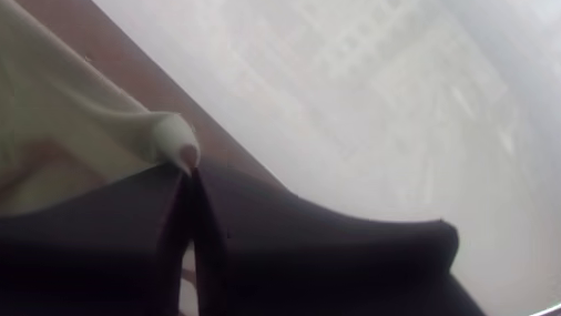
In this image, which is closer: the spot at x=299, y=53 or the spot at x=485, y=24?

The spot at x=485, y=24

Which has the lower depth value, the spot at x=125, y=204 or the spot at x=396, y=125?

The spot at x=125, y=204

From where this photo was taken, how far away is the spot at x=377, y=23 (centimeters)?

40.2cm

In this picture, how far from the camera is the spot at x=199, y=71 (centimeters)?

43.2cm

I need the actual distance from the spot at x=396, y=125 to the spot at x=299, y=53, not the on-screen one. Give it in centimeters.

15.2cm

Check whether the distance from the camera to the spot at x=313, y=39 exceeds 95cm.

No

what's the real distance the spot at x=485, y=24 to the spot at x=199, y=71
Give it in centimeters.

33.6cm

